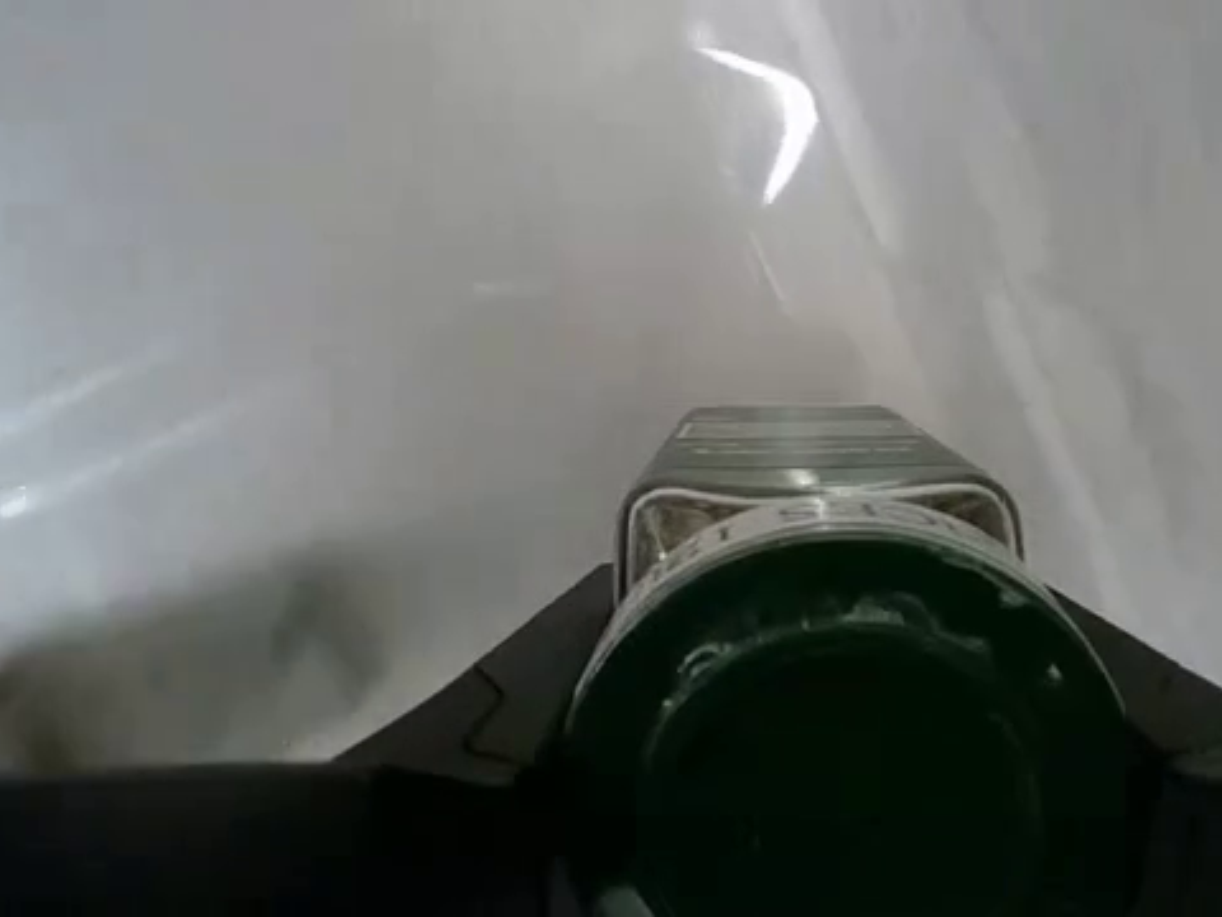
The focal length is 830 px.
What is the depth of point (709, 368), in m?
0.194
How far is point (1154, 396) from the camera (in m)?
0.186
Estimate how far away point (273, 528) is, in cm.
20.7
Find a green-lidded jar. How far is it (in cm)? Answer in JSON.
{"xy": [846, 724], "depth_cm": 6.4}
